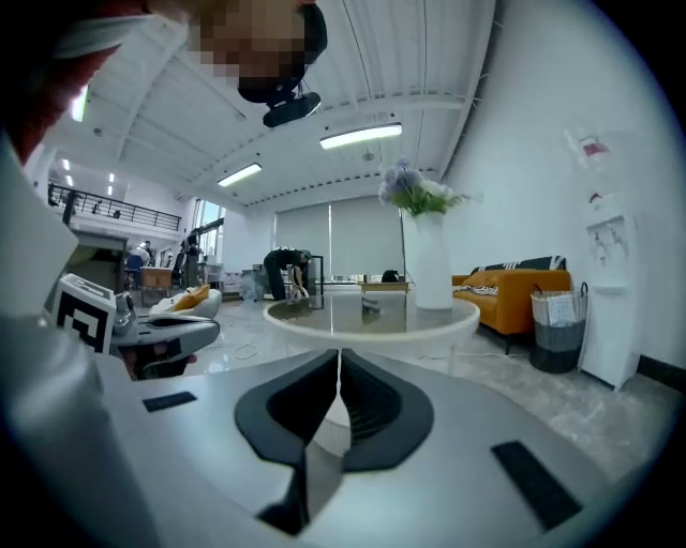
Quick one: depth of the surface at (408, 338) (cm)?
19 centimetres
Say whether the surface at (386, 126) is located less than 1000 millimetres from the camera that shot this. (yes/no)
no
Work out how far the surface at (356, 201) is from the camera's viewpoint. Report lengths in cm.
360 centimetres
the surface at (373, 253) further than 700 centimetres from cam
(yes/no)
no
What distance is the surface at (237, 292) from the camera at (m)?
3.84 metres
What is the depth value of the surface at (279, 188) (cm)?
361 centimetres
